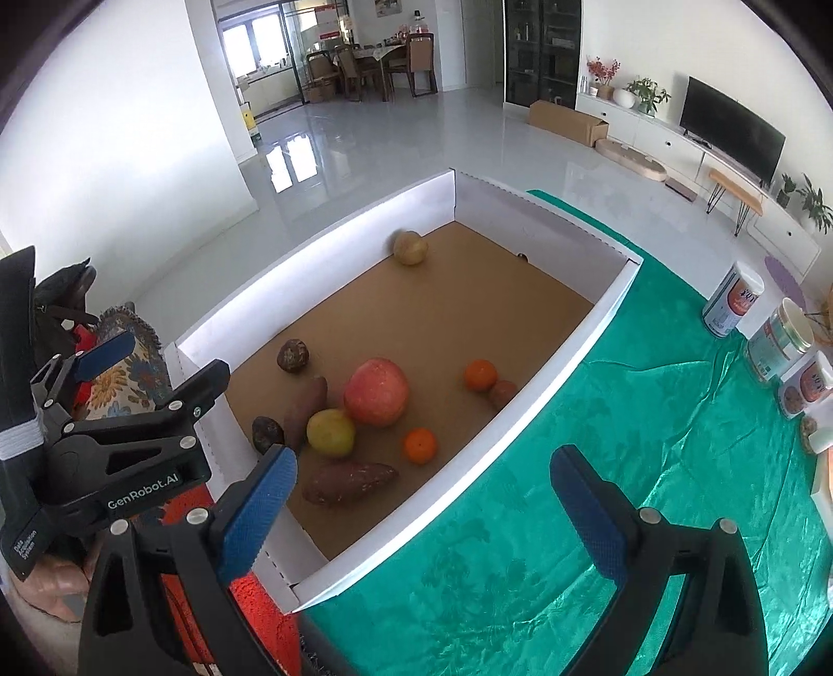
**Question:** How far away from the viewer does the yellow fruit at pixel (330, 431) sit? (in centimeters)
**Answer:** 27.0 centimeters

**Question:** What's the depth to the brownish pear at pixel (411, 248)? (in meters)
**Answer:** 0.405 meters

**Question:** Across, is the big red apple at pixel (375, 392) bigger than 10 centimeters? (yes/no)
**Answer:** no

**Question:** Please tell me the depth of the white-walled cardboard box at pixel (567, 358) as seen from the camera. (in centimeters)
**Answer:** 22.3 centimeters

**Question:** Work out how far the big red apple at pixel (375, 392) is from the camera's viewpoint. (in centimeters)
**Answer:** 27.0 centimeters

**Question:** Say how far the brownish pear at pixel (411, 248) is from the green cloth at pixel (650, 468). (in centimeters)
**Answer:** 38.7 centimeters

